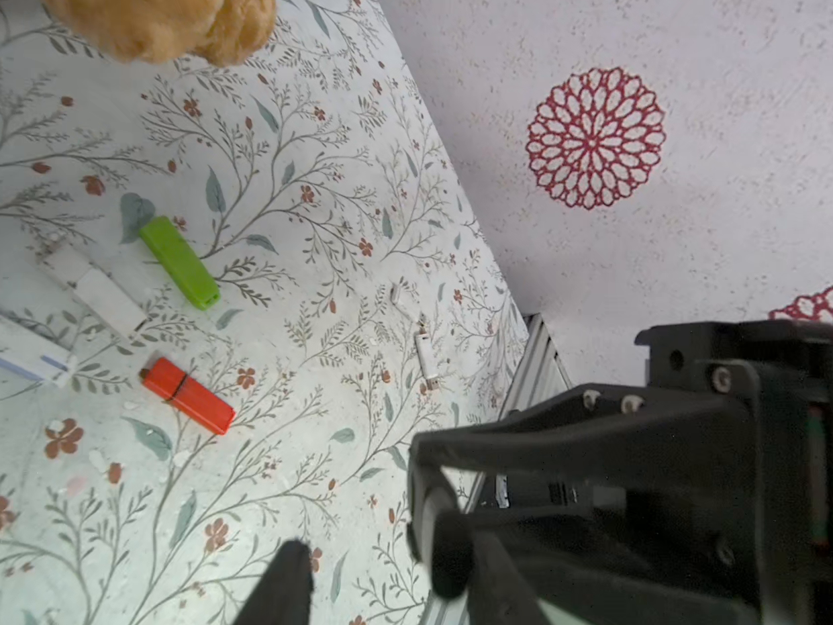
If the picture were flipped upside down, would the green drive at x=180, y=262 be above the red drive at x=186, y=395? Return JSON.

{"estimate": "no"}

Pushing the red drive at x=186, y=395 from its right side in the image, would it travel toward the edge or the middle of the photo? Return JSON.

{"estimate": "the edge"}

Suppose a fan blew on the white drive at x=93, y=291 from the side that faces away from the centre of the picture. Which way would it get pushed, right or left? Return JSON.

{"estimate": "right"}

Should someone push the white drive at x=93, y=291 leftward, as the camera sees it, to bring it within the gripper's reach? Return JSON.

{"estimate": "no"}

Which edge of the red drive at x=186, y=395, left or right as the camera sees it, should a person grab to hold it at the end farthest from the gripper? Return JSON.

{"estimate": "left"}

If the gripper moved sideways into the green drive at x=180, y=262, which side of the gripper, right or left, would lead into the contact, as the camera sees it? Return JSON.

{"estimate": "left"}

